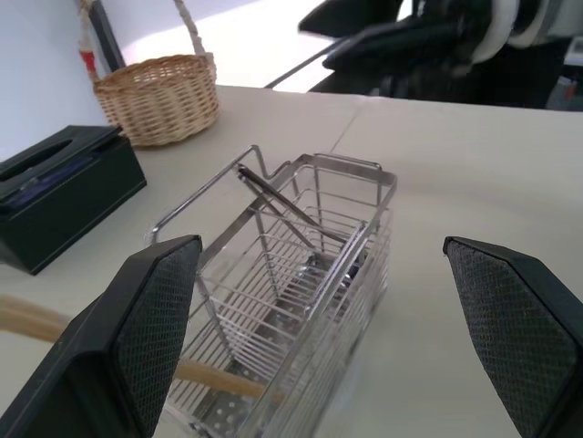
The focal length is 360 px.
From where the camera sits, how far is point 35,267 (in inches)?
16.57

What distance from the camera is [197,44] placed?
623 mm

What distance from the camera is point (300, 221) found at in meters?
0.25

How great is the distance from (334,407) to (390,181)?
0.17 metres

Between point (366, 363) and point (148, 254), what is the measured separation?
255mm

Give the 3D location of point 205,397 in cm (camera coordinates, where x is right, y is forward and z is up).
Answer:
(-6.5, 26.9, -13.1)

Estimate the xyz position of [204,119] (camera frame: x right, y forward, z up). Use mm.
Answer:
(-149, 615, 176)

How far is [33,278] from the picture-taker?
41.8 cm

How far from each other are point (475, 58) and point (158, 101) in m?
0.48

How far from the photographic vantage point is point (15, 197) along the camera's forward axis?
39.4 centimetres

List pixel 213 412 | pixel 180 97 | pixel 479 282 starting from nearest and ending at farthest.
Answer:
pixel 479 282 < pixel 213 412 < pixel 180 97

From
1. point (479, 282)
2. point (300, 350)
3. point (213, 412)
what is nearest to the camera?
point (479, 282)

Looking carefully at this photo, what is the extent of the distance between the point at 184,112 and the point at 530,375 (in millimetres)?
598

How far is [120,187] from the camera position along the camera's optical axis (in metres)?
0.50

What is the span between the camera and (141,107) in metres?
0.56

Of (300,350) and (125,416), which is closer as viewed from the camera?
(125,416)

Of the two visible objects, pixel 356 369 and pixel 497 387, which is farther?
pixel 356 369

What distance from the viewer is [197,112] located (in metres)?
0.60

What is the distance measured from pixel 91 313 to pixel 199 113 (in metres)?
0.59

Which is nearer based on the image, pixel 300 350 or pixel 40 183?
pixel 300 350

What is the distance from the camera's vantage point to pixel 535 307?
6.5 cm

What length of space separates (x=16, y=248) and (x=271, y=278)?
299 mm

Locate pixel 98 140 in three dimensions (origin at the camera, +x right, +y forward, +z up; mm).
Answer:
(-253, 468, 108)
